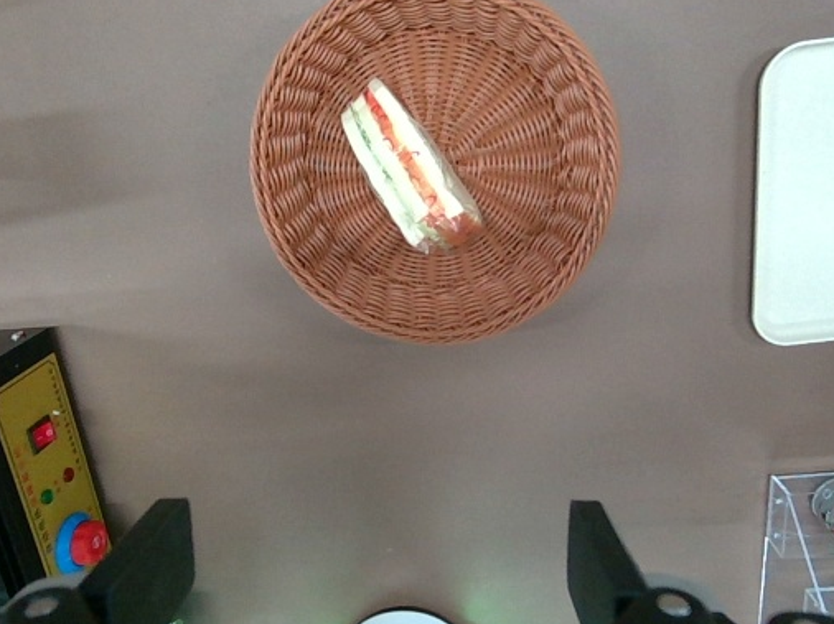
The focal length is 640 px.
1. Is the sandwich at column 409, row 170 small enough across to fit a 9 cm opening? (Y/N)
Y
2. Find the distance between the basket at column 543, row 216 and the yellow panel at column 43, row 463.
approximately 50.7 cm
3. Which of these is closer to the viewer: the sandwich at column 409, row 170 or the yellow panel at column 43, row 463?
the sandwich
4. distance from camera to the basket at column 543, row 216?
approximately 55.9 cm
